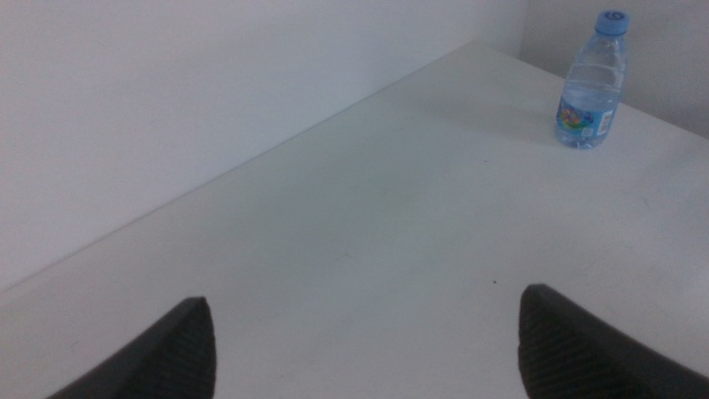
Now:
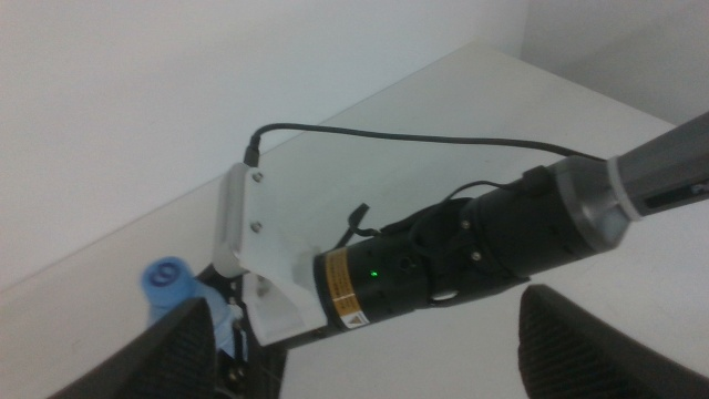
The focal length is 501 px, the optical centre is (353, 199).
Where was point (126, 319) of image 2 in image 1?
[125, 321]
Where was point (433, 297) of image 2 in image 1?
moved
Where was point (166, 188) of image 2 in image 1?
[165, 189]
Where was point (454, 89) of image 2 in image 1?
[453, 88]
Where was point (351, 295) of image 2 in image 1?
moved
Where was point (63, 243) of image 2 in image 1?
[62, 244]
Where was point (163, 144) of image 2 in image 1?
[161, 145]
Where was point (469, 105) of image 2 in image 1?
[467, 105]
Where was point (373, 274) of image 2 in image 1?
moved
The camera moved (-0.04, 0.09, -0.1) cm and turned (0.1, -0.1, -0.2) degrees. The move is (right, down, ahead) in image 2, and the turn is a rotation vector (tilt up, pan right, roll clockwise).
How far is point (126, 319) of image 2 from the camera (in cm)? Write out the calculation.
Match in image 1: (125, 321)
Lens distortion: small
Without the rotation = (125, 321) rotated by (-0.1, 0.1, 0.2) degrees = (126, 321)
Parallax in y = 321 - 319 = 2 px, too small to triangulate
Estimated depth ~ 51.9 cm
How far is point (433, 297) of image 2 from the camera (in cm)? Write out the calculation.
Match in image 1: it moved, so can't triangulate
Estimated depth ~ 32.4 cm
